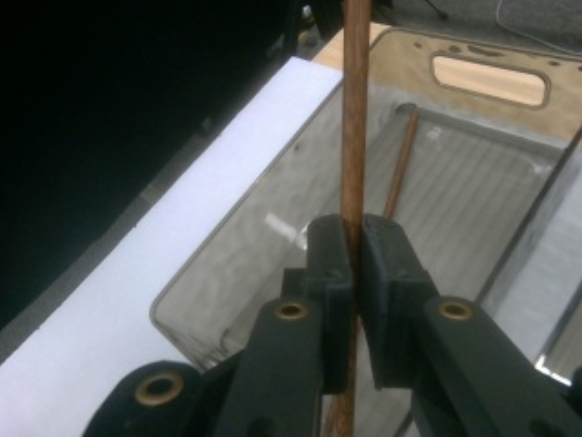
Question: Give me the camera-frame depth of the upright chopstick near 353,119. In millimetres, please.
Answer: Roughly 81 mm from the viewpoint.

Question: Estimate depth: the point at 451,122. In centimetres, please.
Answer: Close to 31.3 cm.

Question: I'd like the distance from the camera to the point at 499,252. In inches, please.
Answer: 9.8 in from the camera.

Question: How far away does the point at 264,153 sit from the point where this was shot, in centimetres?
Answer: Maybe 38.0 cm.

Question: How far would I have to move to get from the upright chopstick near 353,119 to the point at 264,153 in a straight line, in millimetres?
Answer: Straight line: 304 mm.

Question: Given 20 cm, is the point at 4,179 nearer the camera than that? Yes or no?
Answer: No

